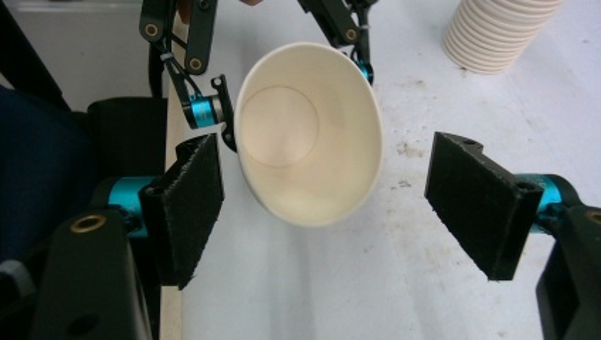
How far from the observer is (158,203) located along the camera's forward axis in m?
0.070

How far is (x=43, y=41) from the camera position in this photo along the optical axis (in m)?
1.109

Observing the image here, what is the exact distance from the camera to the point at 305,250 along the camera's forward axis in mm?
206

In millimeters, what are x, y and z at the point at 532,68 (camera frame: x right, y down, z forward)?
(229, -100, 302)

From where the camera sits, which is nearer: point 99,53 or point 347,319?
point 347,319

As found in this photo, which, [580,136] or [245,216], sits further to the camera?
[580,136]

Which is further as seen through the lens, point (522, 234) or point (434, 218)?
point (434, 218)

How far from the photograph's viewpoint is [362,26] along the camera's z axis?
6.75 inches

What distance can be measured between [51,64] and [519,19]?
4.425ft

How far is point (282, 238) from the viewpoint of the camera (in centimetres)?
20.8

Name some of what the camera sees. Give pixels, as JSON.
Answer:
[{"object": "paper cup", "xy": [308, 135]}]

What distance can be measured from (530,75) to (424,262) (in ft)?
0.744

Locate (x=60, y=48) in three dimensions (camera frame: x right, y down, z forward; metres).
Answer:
(-0.863, -0.434, 1.099)

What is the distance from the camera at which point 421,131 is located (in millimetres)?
257

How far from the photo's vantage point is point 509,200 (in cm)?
7.2

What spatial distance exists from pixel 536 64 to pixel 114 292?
389 mm

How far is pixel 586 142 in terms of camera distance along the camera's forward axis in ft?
0.861

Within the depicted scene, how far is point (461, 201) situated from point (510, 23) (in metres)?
0.241
